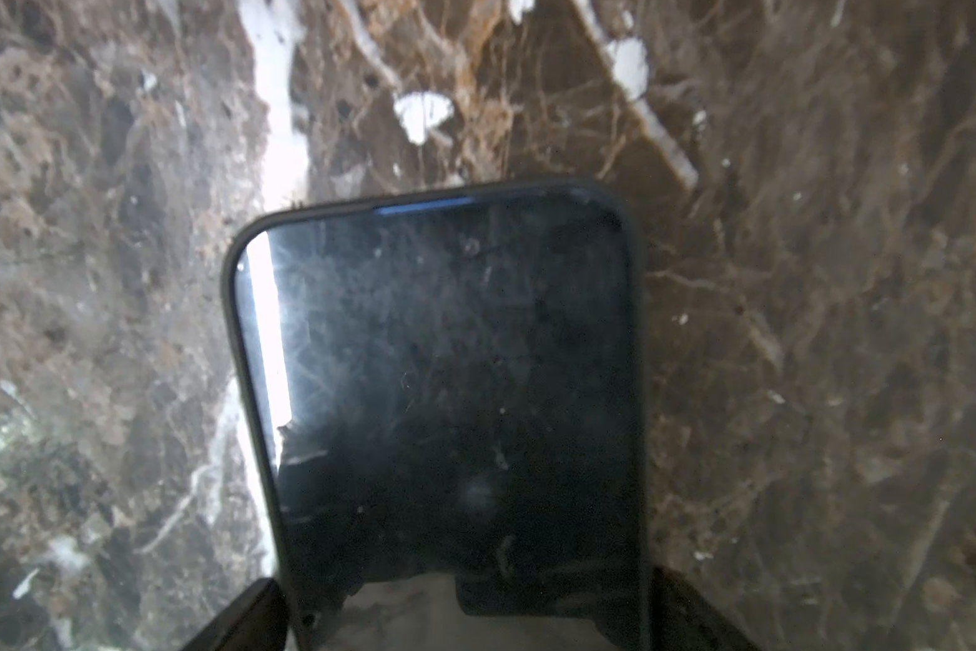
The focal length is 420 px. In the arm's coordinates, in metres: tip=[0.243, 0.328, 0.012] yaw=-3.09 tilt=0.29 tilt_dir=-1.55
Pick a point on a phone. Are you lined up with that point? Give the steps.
Phone: at (435, 332)
Where the gripper would land: (461, 595)
Error right in the picture ~ -0.005 m
Error up in the picture ~ 0.057 m
Picture right, in the arm's axes = (cos(yaw), sin(yaw)) = (cos(-3.09), sin(-3.09)) = (-0.999, -0.052)
Picture up, in the arm's axes = (-sin(yaw), cos(yaw)) = (0.052, -0.999)
Move = error right * picture right + error up * picture up = -0.005 * (-0.999, -0.052) + 0.057 * (0.052, -0.999) = (0.008, -0.057) m
New position = tip + move = (0.243, 0.328) + (0.008, -0.057) = (0.251, 0.271) m
Distance to move = sqrt(0.008**2 + (-0.057)**2) = 0.058 m
Lined up (within 0.02 m)? 0.058 >= 0.02, so no
